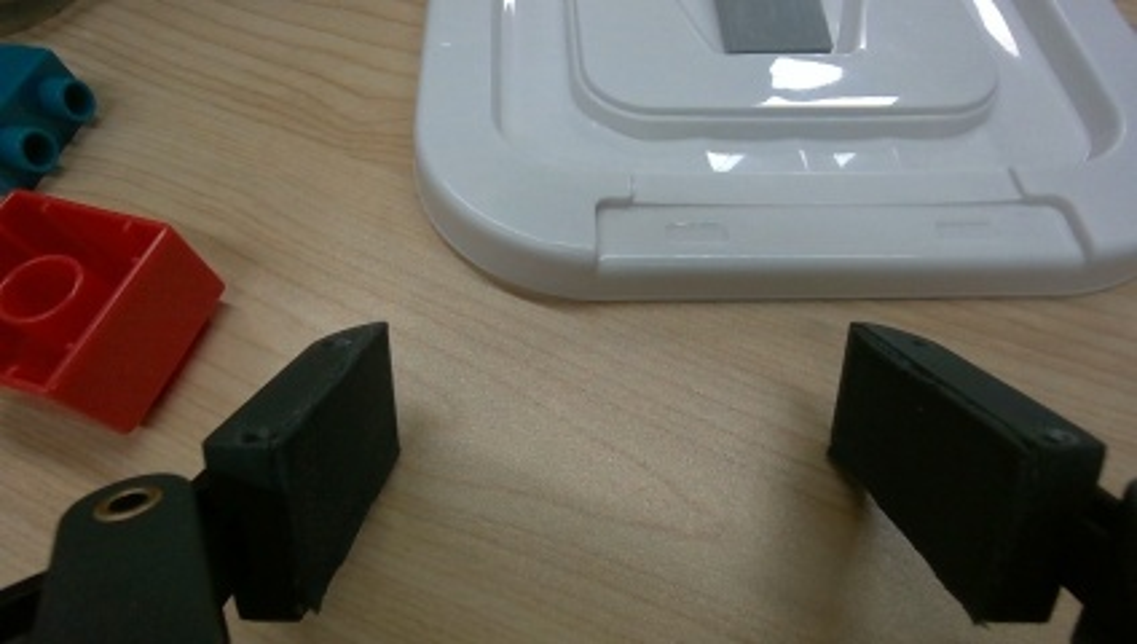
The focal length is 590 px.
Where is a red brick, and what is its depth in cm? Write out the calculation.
Location: (87, 304)
Edge pixels: (75, 410), (120, 213)
Span in the image = sqrt((120 - 75)^2 + (410 - 213)^2) = 202 px
Actual span ≈ 3.3 cm
Distance from the camera = focal length * actual span / span in the image = 590 * 3.3 / 202 = 9.6 cm
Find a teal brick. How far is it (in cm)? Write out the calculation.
Location: (33, 114)
Edge pixels: (48, 52), (48, 173)
Span in the image = 173 - 52 = 121 px
Actual span ≈ 2.8 cm
Distance from the camera = focal length * actual span / span in the image = 590 * 2.8 / 121 = 13.7 cm
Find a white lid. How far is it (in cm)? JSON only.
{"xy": [765, 173], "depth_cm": 11.9}
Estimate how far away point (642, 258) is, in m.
0.109
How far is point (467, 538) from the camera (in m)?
0.094
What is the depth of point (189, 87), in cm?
14.7
